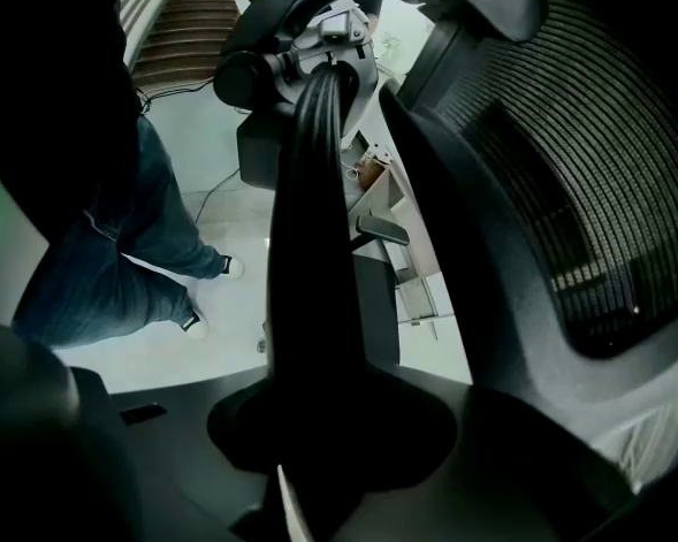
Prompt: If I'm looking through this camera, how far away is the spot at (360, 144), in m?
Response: 1.525 meters

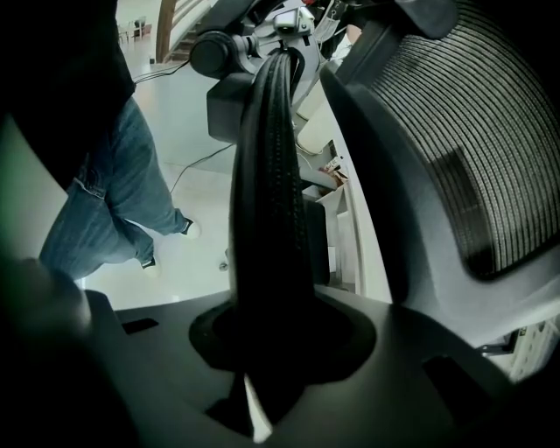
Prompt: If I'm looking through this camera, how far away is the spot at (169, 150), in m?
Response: 0.645 meters

